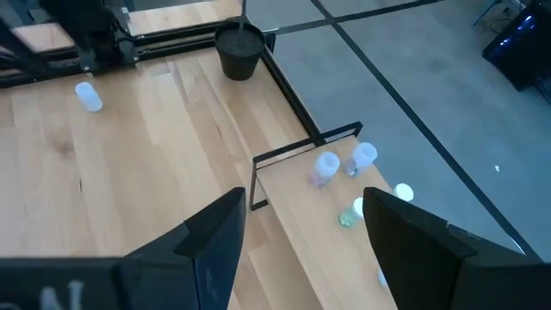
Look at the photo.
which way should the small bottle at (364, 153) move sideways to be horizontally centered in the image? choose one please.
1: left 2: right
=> 1
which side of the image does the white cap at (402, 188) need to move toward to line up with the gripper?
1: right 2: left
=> 2
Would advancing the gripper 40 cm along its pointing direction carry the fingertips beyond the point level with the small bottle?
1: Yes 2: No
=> 1
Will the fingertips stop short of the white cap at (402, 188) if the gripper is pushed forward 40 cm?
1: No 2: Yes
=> 1
